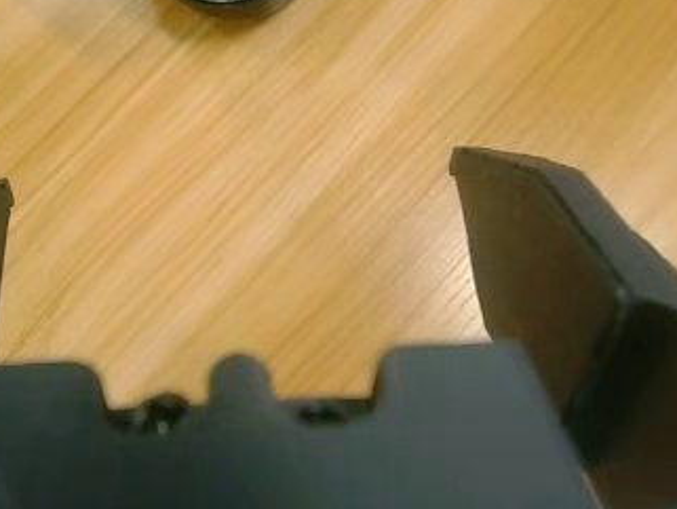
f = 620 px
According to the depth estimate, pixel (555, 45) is 11.1 inches from the camera.
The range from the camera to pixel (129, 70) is 10.5 inches.
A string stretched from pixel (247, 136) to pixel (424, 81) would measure 3.1 inches.
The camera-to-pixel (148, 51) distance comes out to 10.6 inches.
